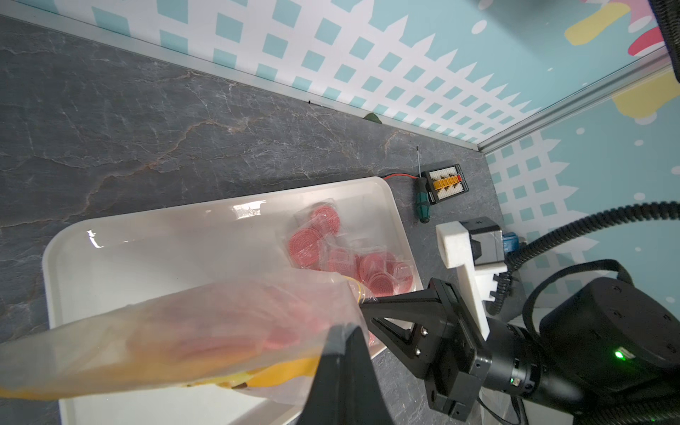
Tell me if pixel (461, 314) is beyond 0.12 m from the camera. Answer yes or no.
yes

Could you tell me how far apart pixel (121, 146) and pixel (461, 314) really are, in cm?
37.2 cm

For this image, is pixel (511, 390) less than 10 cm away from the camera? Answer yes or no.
no

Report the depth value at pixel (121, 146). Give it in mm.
244 mm

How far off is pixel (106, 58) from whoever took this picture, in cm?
25.7 cm

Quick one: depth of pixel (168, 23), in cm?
29.1 cm

